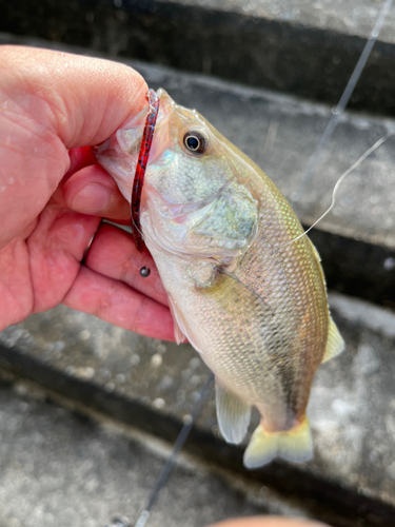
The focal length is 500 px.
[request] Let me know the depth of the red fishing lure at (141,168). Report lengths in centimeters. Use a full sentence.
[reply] The distance from the camera to the red fishing lure at (141,168) is 21.2 cm.
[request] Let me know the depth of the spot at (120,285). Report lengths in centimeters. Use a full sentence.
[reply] The distance from the camera to the spot at (120,285) is 28.4 cm.
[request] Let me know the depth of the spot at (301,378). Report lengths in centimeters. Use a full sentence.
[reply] The distance from the camera to the spot at (301,378) is 25.7 cm.
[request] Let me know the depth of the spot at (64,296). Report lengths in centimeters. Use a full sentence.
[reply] The distance from the camera to the spot at (64,296) is 28.5 cm.
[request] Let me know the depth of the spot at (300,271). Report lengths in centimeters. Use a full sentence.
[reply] The distance from the camera to the spot at (300,271) is 23.7 cm.
